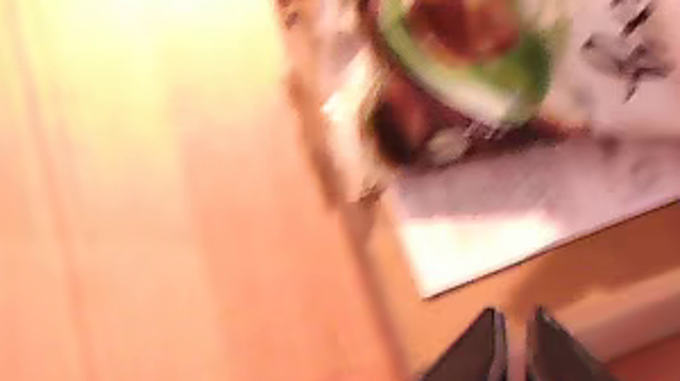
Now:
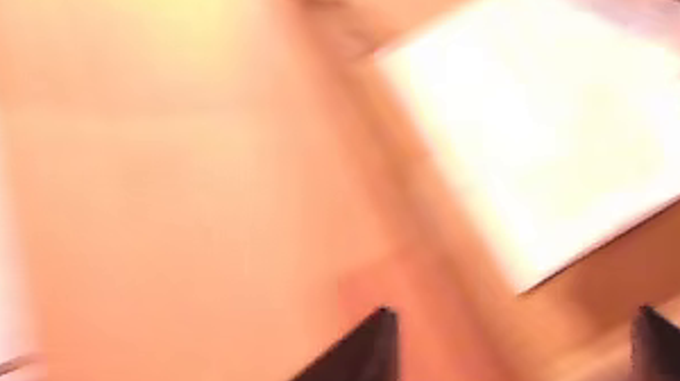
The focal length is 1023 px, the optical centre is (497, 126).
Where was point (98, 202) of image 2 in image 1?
[14, 323]
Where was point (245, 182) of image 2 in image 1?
[168, 306]
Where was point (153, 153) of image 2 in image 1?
[73, 274]
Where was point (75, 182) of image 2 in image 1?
out of view
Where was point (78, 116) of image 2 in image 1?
out of view
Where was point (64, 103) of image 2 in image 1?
out of view
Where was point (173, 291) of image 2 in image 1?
out of view
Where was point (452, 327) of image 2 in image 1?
out of view
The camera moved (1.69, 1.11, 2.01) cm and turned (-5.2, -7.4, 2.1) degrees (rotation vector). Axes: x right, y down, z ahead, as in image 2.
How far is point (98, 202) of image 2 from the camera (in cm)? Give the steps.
Same point in image 1: (14, 323)
Lens distortion: small
Without the rotation = (14, 323) rotated by (5.2, 7.4, -2.1) degrees = (178, 235)
Parallax in x = 178 − 98 = 80 px
Pixels from centre = 178 − 497 = -319 px
Depth = (focal length × move right − pixels from centre × move ahead) / parallax = (1023 × 1.69 − (-319) × 2.01) / 80 = (1728.87 − (-641.19)) / 80 = 2370.06 / 80 = 29.6 cm
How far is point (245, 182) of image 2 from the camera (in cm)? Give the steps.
Same point in image 1: (168, 306)
Lens distortion: small
Without the rotation = (168, 306) rotated by (5.2, 7.4, -2.1) degrees = (317, 216)
Parallax in x = 317 − 245 = 72 px
Pixels from centre = 317 − 497 = -180 px
Depth = (focal length × move right − pixels from centre × move ahead) / parallax = (1023 × 1.69 − (-180) × 2.01) / 72 = (1728.87 − (-361.8)) / 72 = 2090.67 / 72 = 29.0 cm
